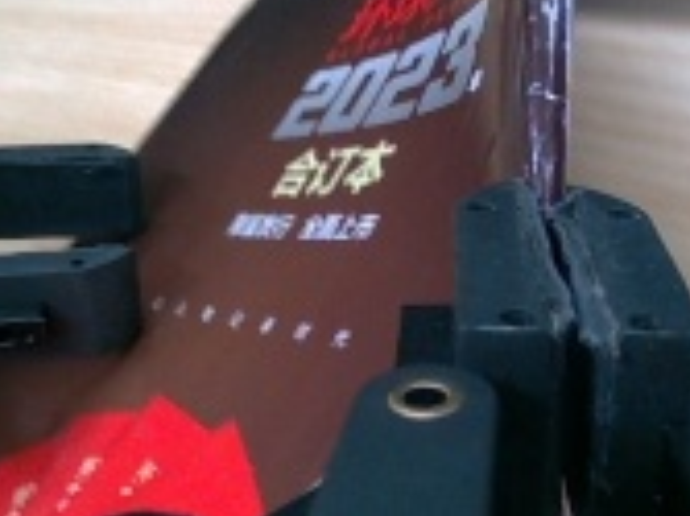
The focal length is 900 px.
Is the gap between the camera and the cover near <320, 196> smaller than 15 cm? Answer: No.
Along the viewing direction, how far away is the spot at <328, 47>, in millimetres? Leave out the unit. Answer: 247
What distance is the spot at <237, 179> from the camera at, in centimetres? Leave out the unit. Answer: 23.8
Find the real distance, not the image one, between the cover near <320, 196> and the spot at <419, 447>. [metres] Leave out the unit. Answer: 0.145
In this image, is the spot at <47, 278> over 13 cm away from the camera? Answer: Yes.
